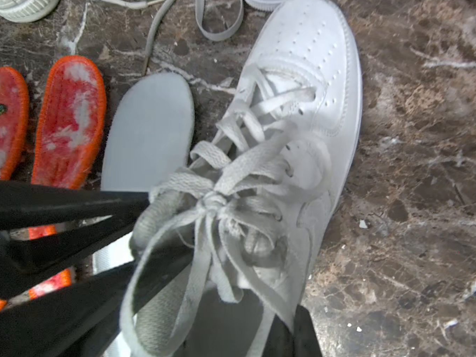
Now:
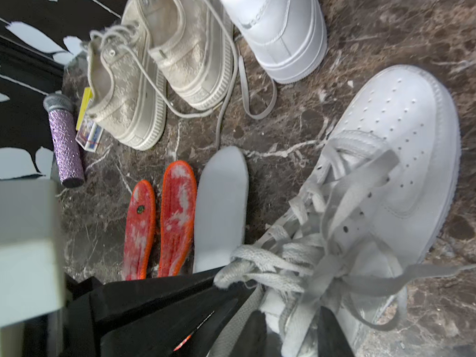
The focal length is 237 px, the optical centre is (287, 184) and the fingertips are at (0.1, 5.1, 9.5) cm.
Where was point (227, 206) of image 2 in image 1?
[160, 146]
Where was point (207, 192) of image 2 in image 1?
[131, 122]
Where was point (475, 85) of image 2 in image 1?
[440, 85]
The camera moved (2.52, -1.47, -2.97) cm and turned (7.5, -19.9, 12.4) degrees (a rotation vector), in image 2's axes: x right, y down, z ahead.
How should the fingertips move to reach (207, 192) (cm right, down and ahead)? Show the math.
In image 1: (131, 122)
Lens distortion: small, but non-square pixels can throw off triangulation
Depth ≈ 29.5 cm
Right of the camera ≈ -10.0 cm
Down from the camera ≈ 0.8 cm
Offset = (right, down, depth) - fingertips = (-10.0, 0.8, 29.5) - (0.1, 5.1, 9.5) = (-10.1, -4.3, 20.0) cm
Would closing now pinch that exact spot? no
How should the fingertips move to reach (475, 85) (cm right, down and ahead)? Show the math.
In image 1: (440, 85)
Lens distortion: small
Corrected for the turn = (440, 85) rotated by (-7.5, 19.9, -12.4) degrees = (546, 45)
Parallax in x = 546 - 475 = 71 px
Pixels from centre = 546 - 287 = 259 px
Depth = (focal length · move right - pixels from centre · move ahead) / parallax = (237 · 2.52 - 259 · (-2.97)) / 71 = (597.24 - (-769.23)) / 71 = 1366.47 / 71 = 19.2 cm
Right of the camera ≈ 15.2 cm
Down from the camera ≈ -7.6 cm
Offset = (right, down, depth) - fingertips = (15.2, -7.6, 19.2) - (0.1, 5.1, 9.5) = (15.1, -12.7, 9.7) cm
Would closing now pinch that exact spot? no
